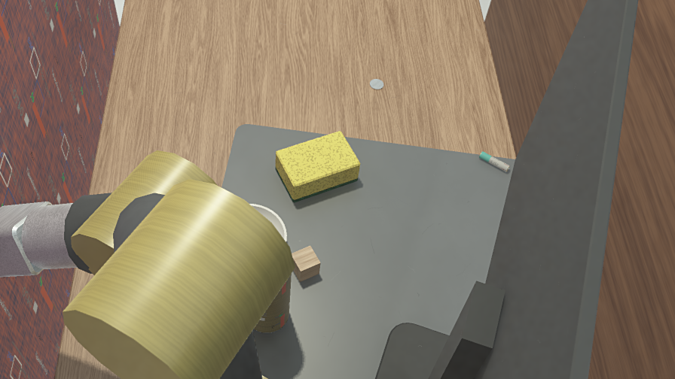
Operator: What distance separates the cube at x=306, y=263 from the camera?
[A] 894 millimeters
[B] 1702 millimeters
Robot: [A]
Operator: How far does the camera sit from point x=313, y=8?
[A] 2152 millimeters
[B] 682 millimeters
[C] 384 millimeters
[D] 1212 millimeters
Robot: [D]
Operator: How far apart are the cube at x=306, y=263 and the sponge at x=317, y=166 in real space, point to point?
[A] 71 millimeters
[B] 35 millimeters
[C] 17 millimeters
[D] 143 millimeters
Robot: [D]
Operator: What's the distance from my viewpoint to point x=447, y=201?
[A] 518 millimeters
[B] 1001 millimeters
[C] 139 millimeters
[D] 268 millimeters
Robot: [B]
